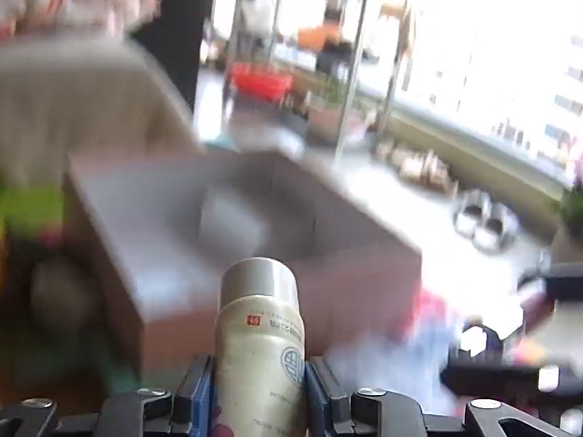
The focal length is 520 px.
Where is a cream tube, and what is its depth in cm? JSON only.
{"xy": [256, 435], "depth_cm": 11.7}
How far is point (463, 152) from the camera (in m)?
2.06
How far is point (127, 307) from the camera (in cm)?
25.8
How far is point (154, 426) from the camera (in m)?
0.10
